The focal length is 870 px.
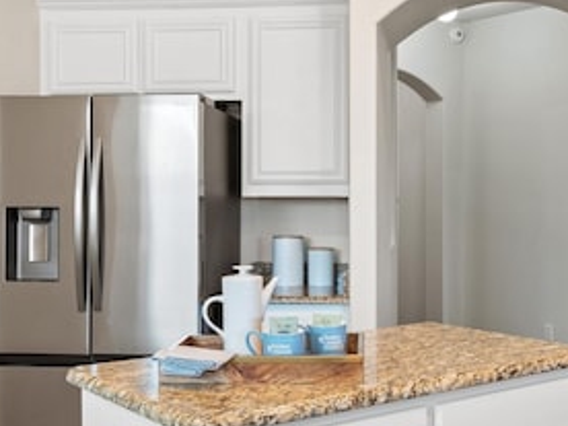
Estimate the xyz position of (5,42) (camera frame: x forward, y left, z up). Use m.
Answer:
(4.10, 1.28, 0.79)

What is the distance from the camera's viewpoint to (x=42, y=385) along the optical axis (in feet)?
12.3

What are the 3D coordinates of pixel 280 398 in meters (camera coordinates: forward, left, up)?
(1.79, 0.00, -0.38)

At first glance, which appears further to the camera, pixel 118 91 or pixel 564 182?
pixel 564 182

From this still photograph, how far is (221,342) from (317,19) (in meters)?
2.23

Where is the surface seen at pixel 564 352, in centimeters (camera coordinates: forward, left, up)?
(223, -73, -37)

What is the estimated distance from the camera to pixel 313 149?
13.7ft

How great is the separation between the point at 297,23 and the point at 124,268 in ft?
4.75

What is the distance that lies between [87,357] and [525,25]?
409cm

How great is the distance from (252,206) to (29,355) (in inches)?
55.0

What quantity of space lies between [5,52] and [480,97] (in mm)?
3793

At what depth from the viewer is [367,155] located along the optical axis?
3719mm

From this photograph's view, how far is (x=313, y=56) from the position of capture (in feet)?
13.7

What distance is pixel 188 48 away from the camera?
14.1ft

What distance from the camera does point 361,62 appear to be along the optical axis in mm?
3716

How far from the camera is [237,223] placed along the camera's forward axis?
4.31 m

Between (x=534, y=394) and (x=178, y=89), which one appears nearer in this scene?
(x=534, y=394)

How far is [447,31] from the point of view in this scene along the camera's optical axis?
6726 millimetres

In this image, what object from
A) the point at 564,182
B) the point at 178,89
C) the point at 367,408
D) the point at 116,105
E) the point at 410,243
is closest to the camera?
the point at 367,408

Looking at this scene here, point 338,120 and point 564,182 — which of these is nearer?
point 338,120

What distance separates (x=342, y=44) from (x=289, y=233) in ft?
3.42

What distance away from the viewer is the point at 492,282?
259 inches

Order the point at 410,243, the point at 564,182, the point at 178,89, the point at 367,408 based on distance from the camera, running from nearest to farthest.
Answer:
1. the point at 367,408
2. the point at 178,89
3. the point at 564,182
4. the point at 410,243
